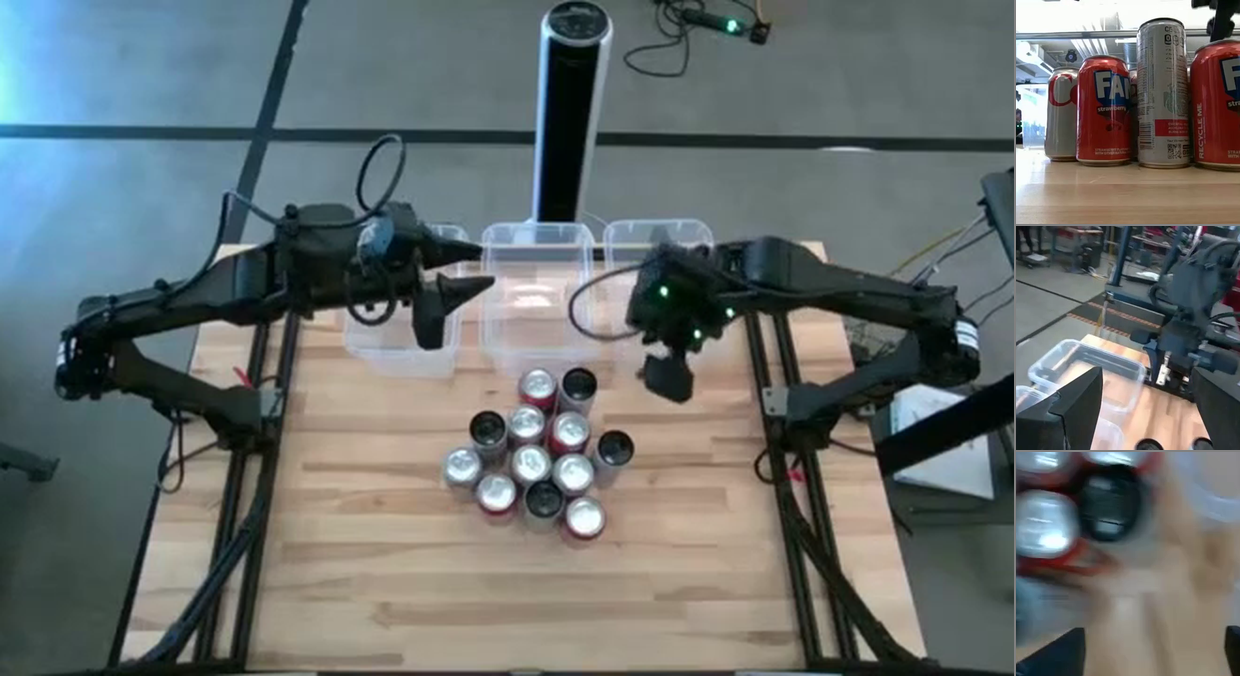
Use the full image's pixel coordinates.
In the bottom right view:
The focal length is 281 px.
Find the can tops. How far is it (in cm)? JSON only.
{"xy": [1038, 523], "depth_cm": 22.6}
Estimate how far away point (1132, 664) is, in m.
0.34
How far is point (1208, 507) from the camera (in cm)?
32.9
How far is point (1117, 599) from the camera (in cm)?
34.2
